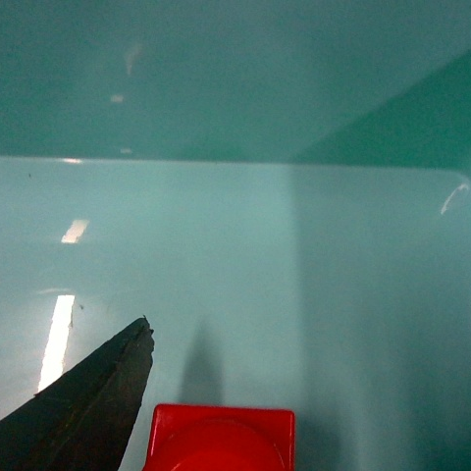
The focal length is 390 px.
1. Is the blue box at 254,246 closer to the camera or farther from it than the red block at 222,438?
farther
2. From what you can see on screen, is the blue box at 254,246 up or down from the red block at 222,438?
up
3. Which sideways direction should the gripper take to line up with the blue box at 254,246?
left
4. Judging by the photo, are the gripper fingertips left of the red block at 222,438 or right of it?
right
